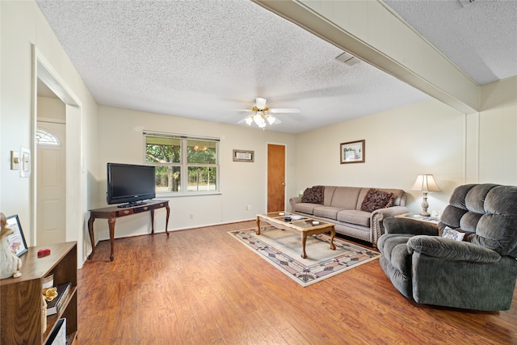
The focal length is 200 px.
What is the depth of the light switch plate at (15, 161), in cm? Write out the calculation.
Endpoints: (14, 151), (15, 170)
Actual size ≈ 11.3 cm
Apparent size = √((15 − 14)² + (170 − 151)²) = 19 px
Distance = focal length × actual size ÷ apparent size = 200 × 11.3 ÷ 19 = 118.9 cm
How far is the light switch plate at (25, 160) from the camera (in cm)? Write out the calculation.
Endpoints: (25, 148), (25, 177)
Actual size ≈ 18.8 cm
Apparent size = 177 − 148 = 29 px
Distance = focal length × actual size ÷ apparent size = 200 × 18.8 ÷ 29 = 129.7 cm
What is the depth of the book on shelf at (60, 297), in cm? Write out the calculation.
Endpoints: (68, 282), (47, 316)
Actual size ≈ 24.1 cm
Apparent size = √((68 − 47)² + (316 − 282)²) = 40 px
Distance = focal length × actual size ÷ apparent size = 200 × 24.1 ÷ 40 = 120.5 cm
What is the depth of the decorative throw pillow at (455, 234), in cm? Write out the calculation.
Endpoints: (442, 230), (464, 238)
Actual size ≈ 23.7 cm
Apparent size = √((464 − 442)² + (238 − 230)²) = 23 px
Distance = focal length × actual size ÷ apparent size = 200 × 23.7 ÷ 23 = 206.1 cm
